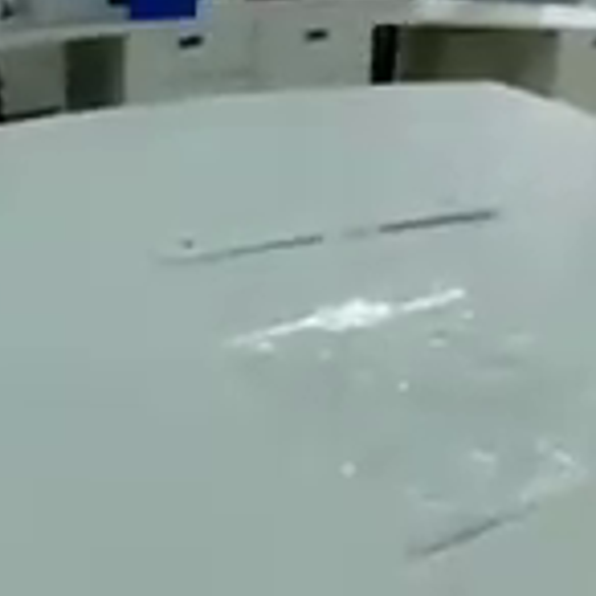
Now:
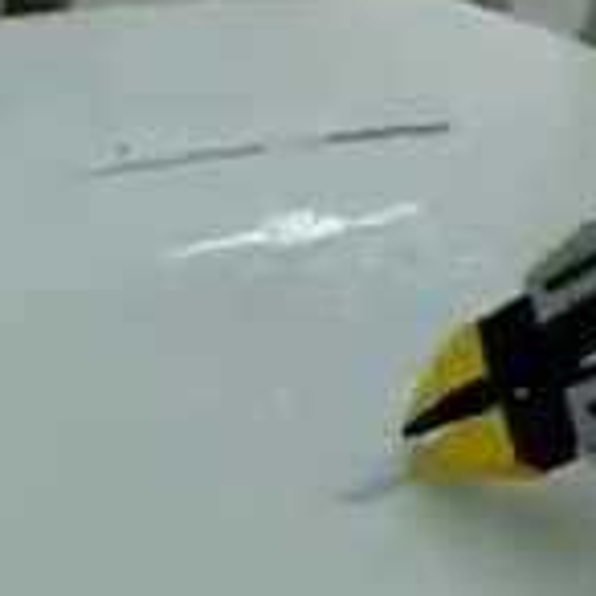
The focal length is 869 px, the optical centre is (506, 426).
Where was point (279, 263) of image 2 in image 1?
[332, 349]
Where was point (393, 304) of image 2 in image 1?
[444, 381]
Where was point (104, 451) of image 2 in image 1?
[184, 515]
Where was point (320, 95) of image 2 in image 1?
[371, 187]
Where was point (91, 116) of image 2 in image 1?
[156, 211]
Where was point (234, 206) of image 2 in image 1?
[295, 294]
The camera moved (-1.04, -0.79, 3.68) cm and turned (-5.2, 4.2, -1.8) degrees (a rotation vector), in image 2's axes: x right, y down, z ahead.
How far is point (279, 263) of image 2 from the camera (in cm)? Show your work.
Match in image 1: (332, 349)
Lens distortion: too large to triangulate
Depth ≈ 43.9 cm
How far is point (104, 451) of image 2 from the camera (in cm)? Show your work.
Match in image 1: (184, 515)
Lens distortion: too large to triangulate
Depth ≈ 29.9 cm
